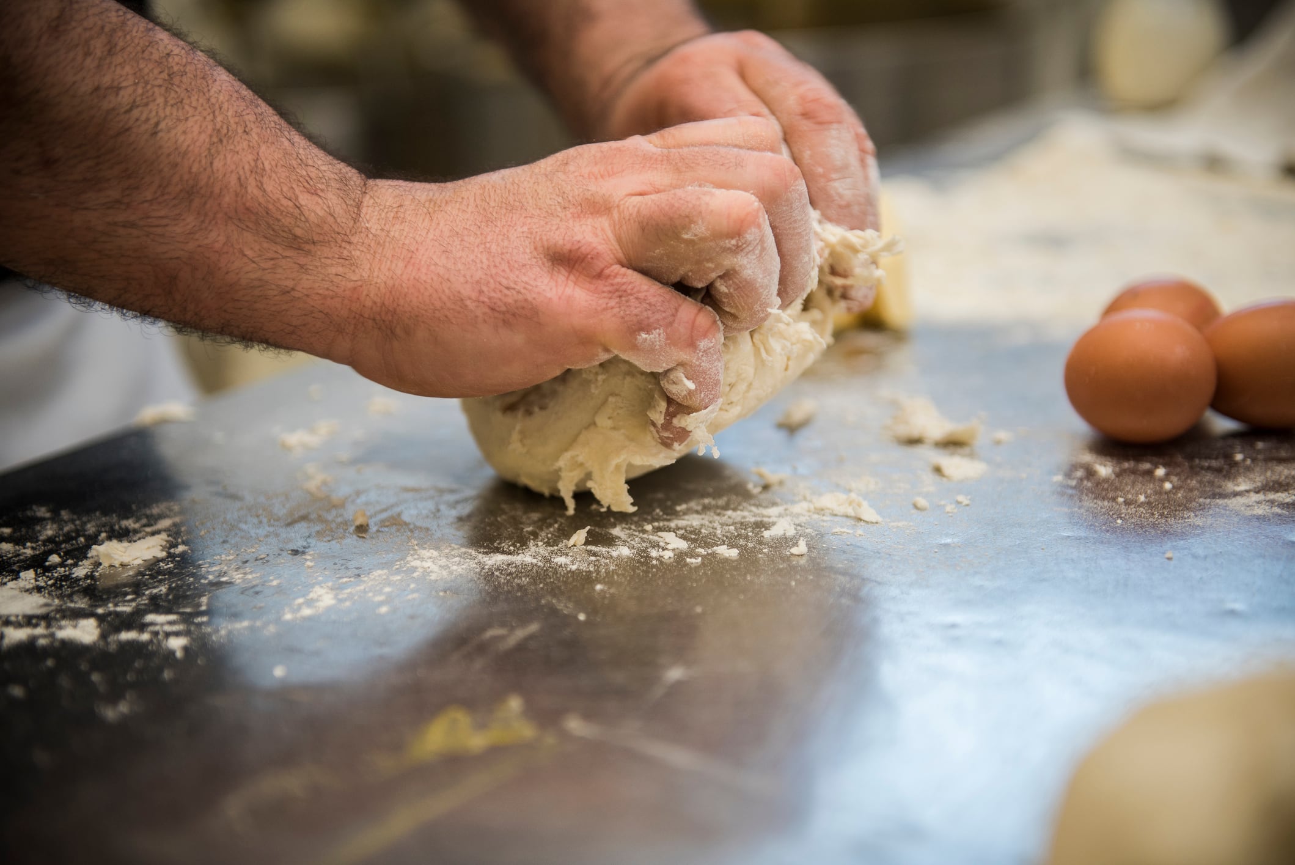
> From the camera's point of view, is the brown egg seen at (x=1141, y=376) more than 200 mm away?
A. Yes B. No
A
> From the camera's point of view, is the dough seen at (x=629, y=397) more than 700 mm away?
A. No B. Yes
A
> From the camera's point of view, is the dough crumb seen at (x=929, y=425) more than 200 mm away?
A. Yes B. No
A
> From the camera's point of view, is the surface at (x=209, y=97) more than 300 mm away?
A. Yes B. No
A
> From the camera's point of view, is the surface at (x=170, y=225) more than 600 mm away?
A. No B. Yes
A
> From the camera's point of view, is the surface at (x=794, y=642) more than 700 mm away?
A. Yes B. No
B
